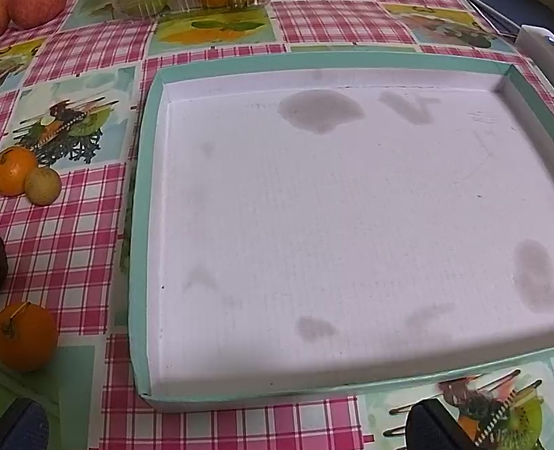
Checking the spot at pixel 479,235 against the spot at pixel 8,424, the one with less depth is the spot at pixel 8,424.
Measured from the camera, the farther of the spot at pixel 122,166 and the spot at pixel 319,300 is the spot at pixel 122,166.
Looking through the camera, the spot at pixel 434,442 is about 83 mm away.
